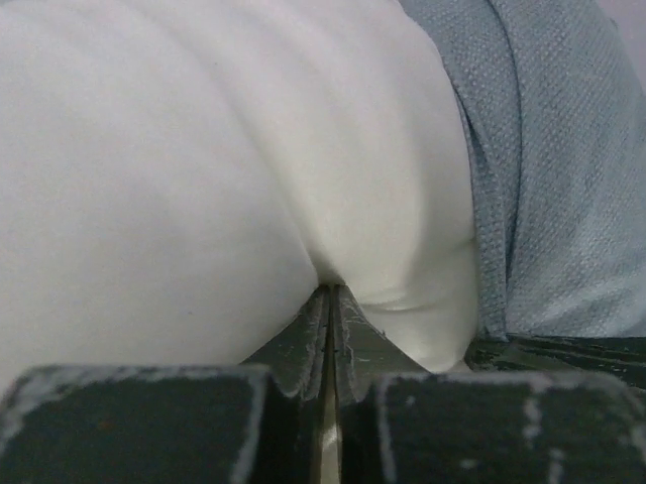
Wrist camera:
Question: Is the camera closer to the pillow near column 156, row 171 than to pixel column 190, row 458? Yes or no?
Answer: No.

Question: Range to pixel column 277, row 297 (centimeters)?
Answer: About 14.0 cm from the camera.

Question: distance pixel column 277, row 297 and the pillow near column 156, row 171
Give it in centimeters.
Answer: About 5.3 cm.

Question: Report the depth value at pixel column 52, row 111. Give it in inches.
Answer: Around 5.1 in.

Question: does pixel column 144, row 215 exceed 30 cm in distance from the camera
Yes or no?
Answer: No.

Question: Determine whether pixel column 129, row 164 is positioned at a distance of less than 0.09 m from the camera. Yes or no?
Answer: No.

